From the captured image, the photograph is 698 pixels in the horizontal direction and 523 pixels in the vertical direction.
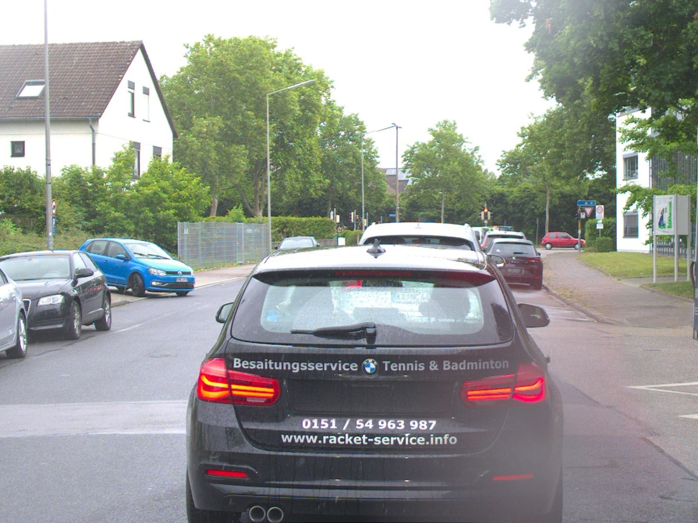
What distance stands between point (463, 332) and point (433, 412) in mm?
599

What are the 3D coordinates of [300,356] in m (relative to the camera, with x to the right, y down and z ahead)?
(-0.20, 0.40, 6.33)

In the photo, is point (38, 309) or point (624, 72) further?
point (624, 72)

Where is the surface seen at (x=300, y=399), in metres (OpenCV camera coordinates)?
(-0.21, 0.58, 6.32)

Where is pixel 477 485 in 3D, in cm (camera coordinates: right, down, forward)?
(53, 93, 624)

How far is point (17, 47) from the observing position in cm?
6905

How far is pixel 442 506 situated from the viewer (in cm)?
616

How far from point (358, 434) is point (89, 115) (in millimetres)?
57394

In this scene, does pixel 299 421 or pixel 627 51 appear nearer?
pixel 299 421

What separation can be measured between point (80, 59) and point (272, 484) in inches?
2487

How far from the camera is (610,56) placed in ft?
102

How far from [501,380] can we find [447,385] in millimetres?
232

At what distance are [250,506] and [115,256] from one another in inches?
1342

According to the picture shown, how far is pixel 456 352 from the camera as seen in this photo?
6.28 meters

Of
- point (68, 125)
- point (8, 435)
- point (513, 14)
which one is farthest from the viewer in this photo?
point (68, 125)

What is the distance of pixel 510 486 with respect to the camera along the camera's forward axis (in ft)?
20.5

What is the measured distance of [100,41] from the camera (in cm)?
6881

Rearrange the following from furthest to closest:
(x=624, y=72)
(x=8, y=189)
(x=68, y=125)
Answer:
(x=68, y=125) → (x=8, y=189) → (x=624, y=72)

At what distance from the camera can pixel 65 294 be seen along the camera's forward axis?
2242 centimetres

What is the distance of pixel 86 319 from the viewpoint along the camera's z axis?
74.9ft

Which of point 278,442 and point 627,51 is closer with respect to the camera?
point 278,442

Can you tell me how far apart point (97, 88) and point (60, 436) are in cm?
5482

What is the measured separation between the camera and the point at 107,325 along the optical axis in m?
26.4
